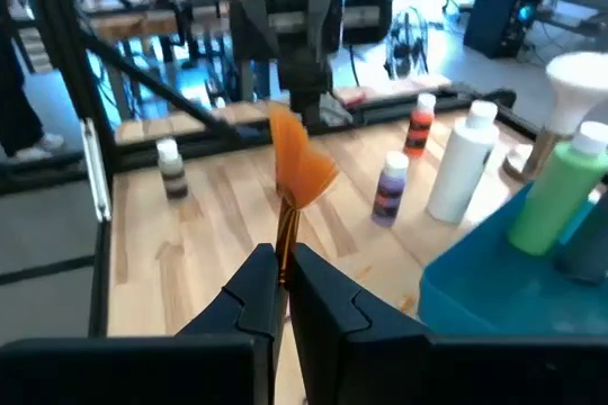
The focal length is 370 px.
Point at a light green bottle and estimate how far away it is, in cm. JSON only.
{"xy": [578, 163], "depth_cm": 36.9}
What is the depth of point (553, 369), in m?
0.034
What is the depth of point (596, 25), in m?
2.699
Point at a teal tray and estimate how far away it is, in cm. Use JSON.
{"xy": [495, 290], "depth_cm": 41.7}
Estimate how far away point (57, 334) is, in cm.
127.6
